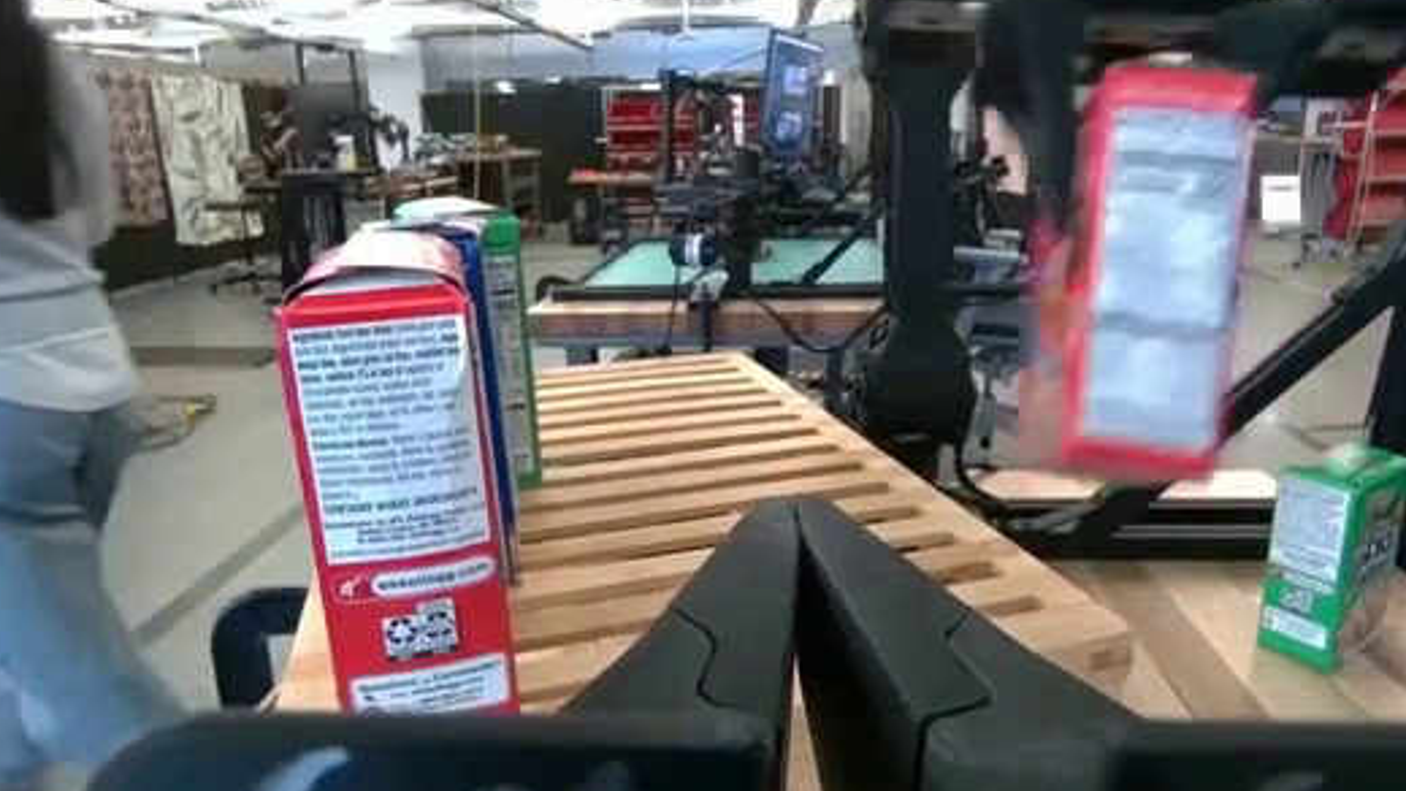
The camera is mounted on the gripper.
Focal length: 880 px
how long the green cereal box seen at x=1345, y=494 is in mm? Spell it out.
one hundred thirty-three millimetres
